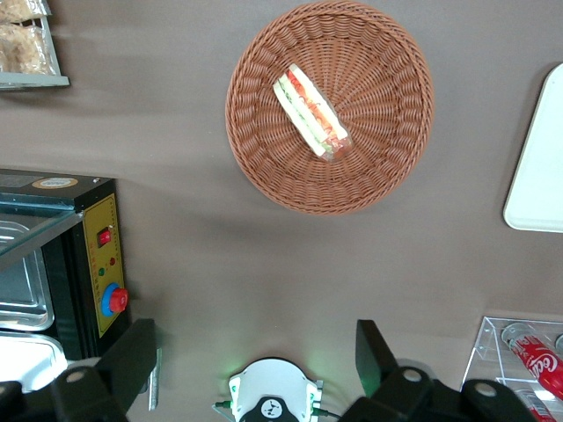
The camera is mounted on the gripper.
<question>Report the depth value at the basket located at (x=383, y=155). (in mm)</question>
<answer>Somewhere near 539 mm.</answer>
<question>How far into the scene is the surface at (x=113, y=149), counting from the camera (mm)?</question>
<answer>Its depth is about 572 mm.</answer>
<question>Estimate the true distance between the surface at (x=491, y=274) and the surface at (x=101, y=331). (in mm)</question>
<answer>Roughly 700 mm in a straight line.</answer>
<question>How far into the scene is the sandwich located at (x=312, y=112), counting from the camera (mm)?</question>
<answer>It's 455 mm away.</answer>
<question>In this picture, how far from the camera is the surface at (x=537, y=343) (mm)?</question>
<answer>I'd say 605 mm.</answer>
<question>From this vantage point, how far off is the surface at (x=491, y=274) (mm)?</question>
<answer>It's 625 mm away.</answer>
<question>When you look at this photo, can you tell me which of the two, the surface at (x=101, y=331) or the surface at (x=341, y=376), is positioned farther away from the camera that took it?</question>
<answer>The surface at (x=341, y=376) is further away.</answer>
<question>Less than 200 mm between the lens and the surface at (x=55, y=91)?</question>
<answer>no</answer>
